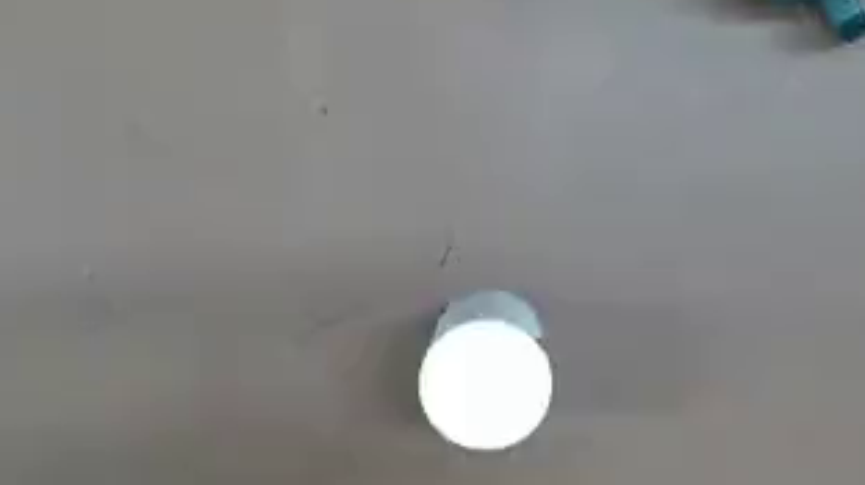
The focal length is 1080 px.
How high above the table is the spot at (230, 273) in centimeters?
0.0 cm
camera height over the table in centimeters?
57.2 cm
